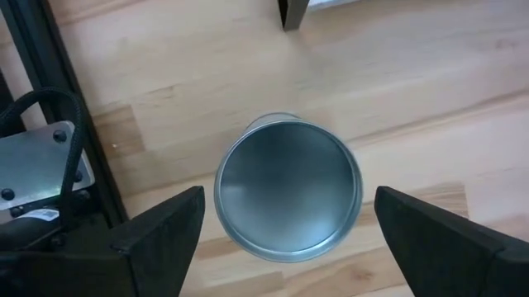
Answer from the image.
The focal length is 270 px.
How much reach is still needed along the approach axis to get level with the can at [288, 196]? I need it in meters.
0.016 meters

